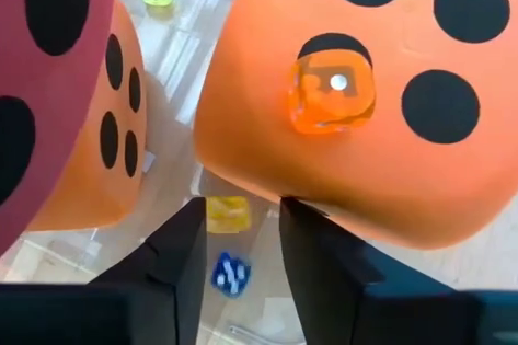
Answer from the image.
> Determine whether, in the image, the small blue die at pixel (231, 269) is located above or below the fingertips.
In the image, the small blue die at pixel (231, 269) is below the fingertips.
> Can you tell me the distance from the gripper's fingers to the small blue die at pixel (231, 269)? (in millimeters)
Something like 75 millimeters.
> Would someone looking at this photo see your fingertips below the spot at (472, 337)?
No.
